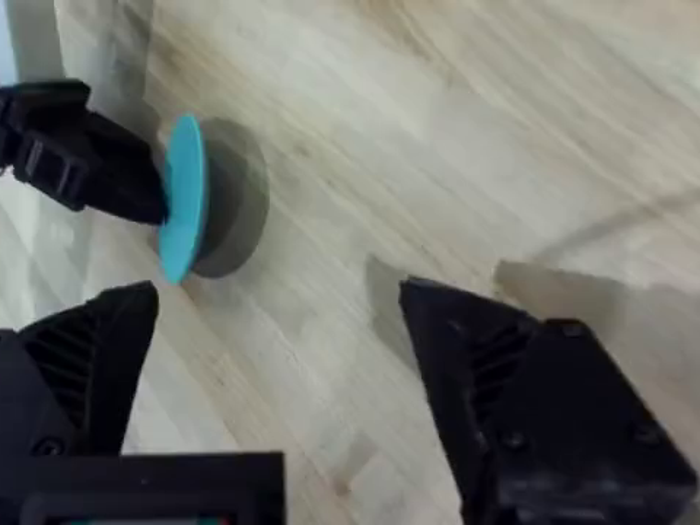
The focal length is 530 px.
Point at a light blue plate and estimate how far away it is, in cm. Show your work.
Location: (187, 165)
Edges: (177, 284), (193, 115)
Apparent span = sqrt((193 - 177)^2 + (284 - 115)^2) = 170 px
Actual span: about 10.8 cm
Distance from the camera = focal length * actual span / apparent span = 530 * 10.8 / 170 = 33.7 cm
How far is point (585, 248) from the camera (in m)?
0.233
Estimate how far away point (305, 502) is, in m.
0.338
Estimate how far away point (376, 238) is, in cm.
29.8
